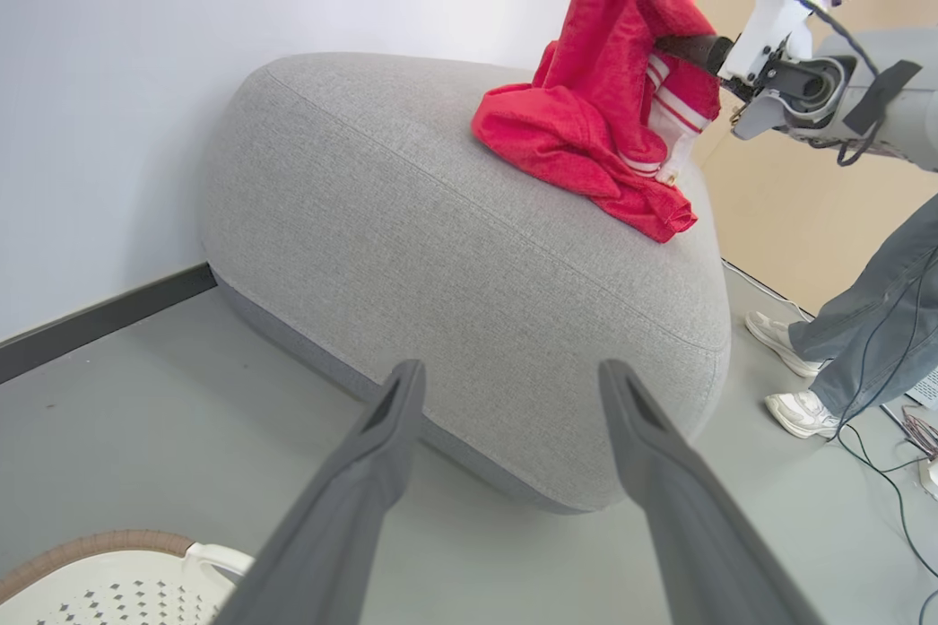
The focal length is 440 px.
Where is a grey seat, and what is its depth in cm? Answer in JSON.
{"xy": [439, 225], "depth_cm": 35.7}
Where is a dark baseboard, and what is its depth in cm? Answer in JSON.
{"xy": [82, 323], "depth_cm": 42.3}
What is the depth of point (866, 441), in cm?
112.2
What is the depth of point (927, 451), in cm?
124.9
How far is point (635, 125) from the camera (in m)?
0.368
